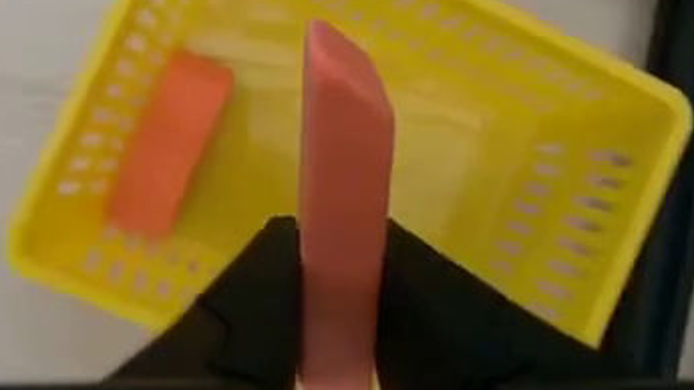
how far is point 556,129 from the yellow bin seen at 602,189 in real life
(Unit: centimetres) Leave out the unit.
2.8
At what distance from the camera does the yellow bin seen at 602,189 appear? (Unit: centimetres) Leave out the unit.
20.3
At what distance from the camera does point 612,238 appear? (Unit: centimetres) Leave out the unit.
19.3
